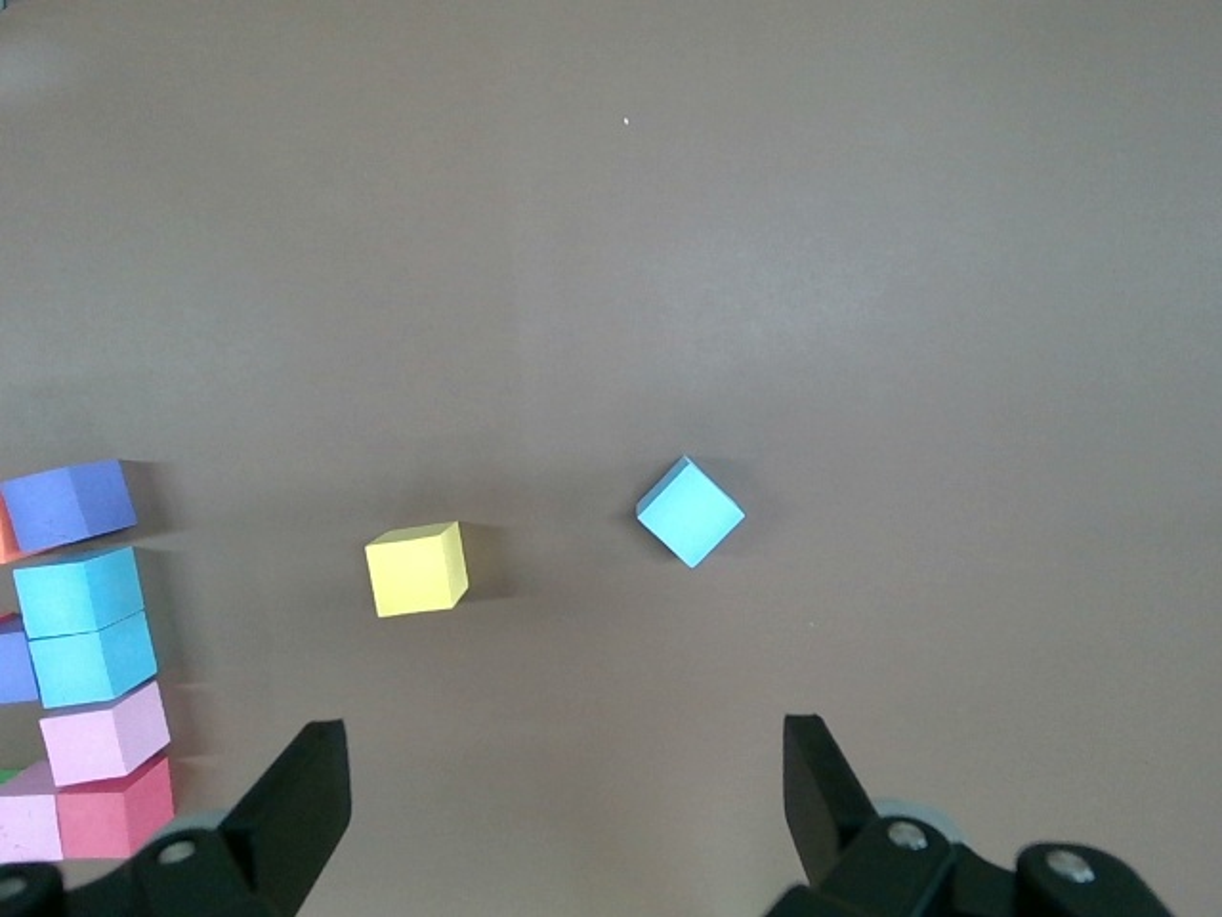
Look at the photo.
### Could you work out the distance between the pink block at (x=96, y=740) and the light blue block at (x=684, y=507)?
52.8 cm

### Does a 4 cm opening suffice to grasp the light blue block at (x=684, y=507) across its width? Write 1 for yes and 0 for no.
0

### What's the depth to the pink block at (x=96, y=740)?
61.3 cm

### Let me know the depth of the light blue block at (x=684, y=507).
57.7 cm

